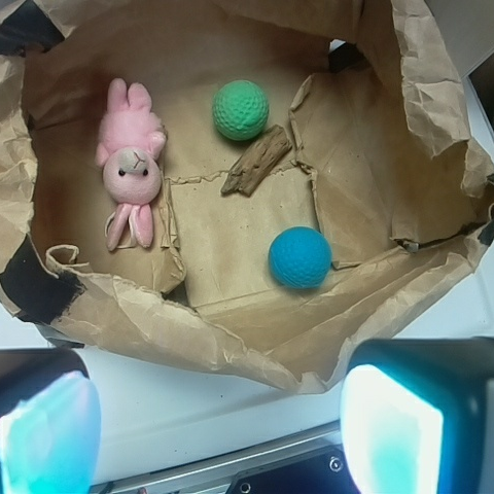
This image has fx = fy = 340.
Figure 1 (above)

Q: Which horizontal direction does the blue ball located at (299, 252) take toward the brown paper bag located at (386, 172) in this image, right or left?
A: right
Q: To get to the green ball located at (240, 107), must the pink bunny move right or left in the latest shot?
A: right
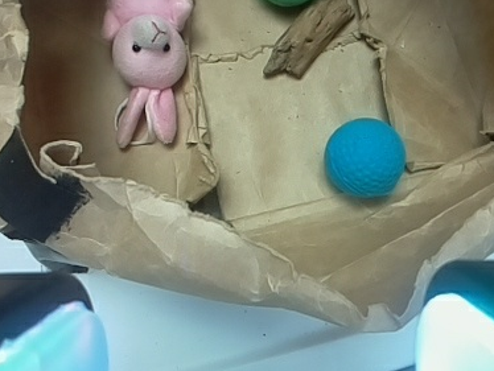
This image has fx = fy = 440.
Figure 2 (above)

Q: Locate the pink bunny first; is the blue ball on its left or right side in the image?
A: right
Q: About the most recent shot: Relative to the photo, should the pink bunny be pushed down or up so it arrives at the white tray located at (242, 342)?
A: down
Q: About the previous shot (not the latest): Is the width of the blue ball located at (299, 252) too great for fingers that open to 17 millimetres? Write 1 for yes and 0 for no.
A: 1
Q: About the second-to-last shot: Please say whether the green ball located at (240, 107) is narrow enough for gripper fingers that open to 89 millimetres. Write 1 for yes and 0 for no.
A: 1
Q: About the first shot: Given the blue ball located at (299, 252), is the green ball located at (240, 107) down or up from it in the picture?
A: up
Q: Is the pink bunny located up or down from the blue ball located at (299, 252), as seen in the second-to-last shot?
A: up
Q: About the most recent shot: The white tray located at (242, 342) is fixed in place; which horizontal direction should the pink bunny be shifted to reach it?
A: right
